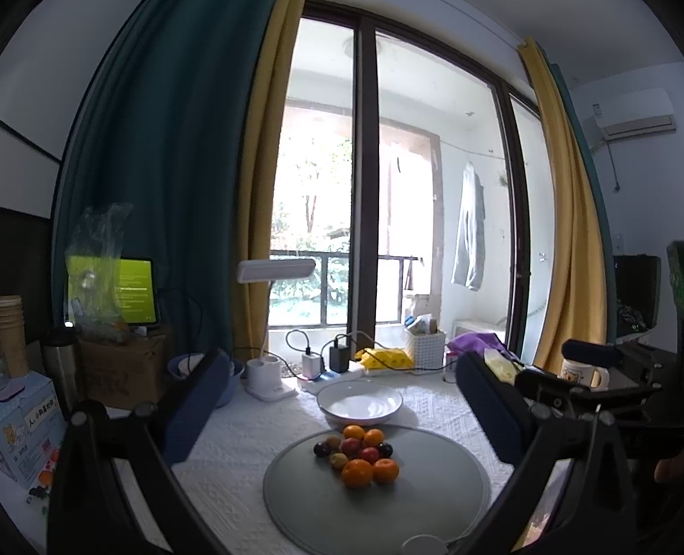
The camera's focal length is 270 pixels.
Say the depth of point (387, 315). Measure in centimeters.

96.7 centimeters

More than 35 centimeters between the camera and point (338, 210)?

yes

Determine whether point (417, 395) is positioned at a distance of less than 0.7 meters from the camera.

yes

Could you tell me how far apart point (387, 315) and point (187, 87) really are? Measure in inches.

38.4 inches

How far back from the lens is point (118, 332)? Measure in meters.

0.372 meters

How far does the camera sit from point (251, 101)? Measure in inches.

19.9 inches

